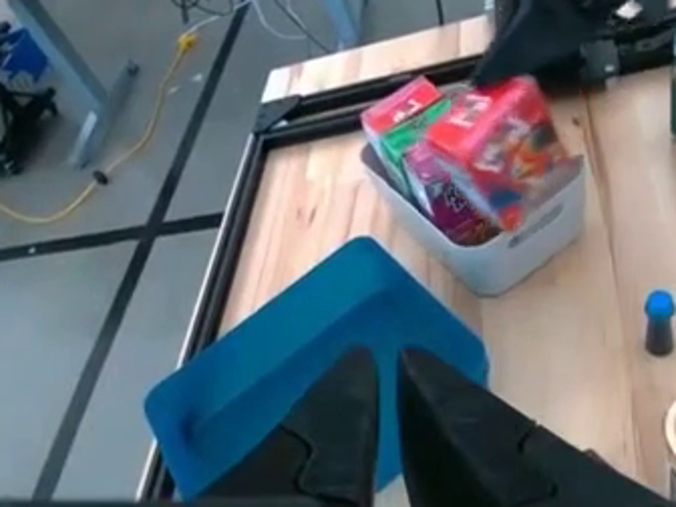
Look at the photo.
1. Going 600 millimeters along the direction the fingers point: short of the red cereal box near (493, 139) still? Answer yes or no.
No.
2. Compared with the jaws, is the red cereal box near (493, 139) on the left or the right?
Right.
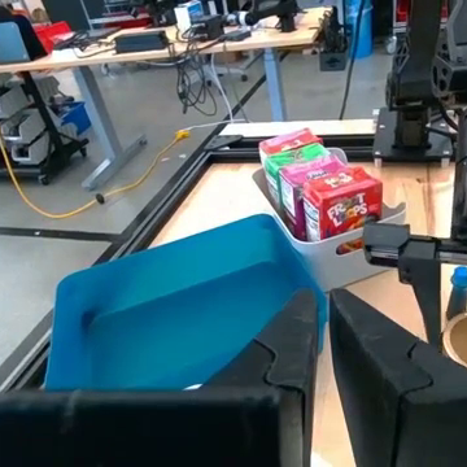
3. Going 600 millimeters along the direction the fingers point: short of the red cereal box near (343, 195) still? Answer yes or no.
No.
4. Compared with the jaws, is the red cereal box near (343, 195) on the left or the right?
Right.
